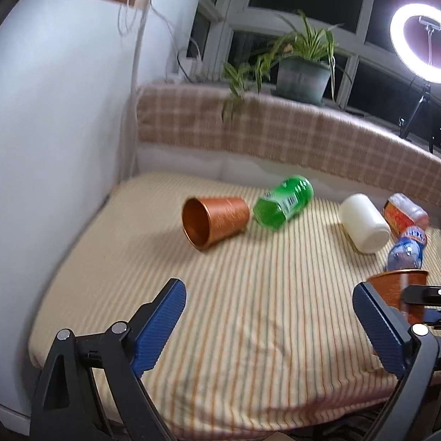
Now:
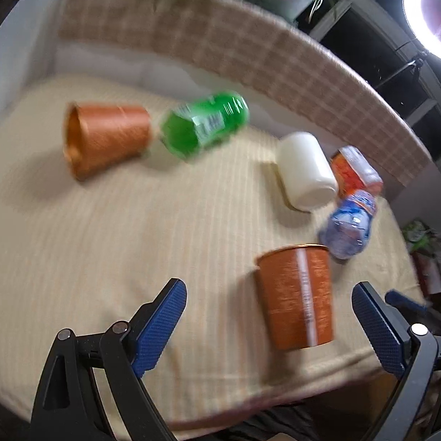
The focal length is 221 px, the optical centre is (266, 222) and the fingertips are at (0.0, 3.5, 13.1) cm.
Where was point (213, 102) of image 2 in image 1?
[285, 185]
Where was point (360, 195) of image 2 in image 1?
[410, 230]
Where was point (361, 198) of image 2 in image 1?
[412, 232]
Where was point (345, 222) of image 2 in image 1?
[400, 252]
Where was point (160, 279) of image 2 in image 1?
[274, 308]
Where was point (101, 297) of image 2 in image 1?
[231, 321]
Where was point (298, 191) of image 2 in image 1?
[361, 239]
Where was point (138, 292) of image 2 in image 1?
[259, 317]
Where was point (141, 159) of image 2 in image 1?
[242, 233]
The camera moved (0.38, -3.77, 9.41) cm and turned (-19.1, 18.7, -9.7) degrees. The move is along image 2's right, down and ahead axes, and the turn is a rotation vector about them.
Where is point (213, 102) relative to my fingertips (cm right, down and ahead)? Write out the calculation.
Match in image 1: (285, 185)
Lens distortion: too large to triangulate
Estimated depth ≈ 24.9 cm
Right of the camera ≈ -6.9 cm
Down from the camera ≈ -15.6 cm
Offset = (right, down, depth) - fingertips = (-6.9, -15.6, 24.9) - (0.0, 3.5, 13.1) = (-6.9, -19.1, 11.8) cm
Would closing now pinch that exact spot? no
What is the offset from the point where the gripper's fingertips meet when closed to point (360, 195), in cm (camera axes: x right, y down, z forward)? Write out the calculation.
Match in image 1: (410, 230)
Lens distortion: too large to triangulate
Estimated depth ≈ 33.8 cm
Right of the camera ≈ 15.3 cm
Down from the camera ≈ -4.5 cm
Offset = (right, down, depth) - fingertips = (15.3, -4.5, 33.8) - (0.0, 3.5, 13.1) = (15.3, -8.0, 20.7) cm
Would closing now pinch that exact spot? no
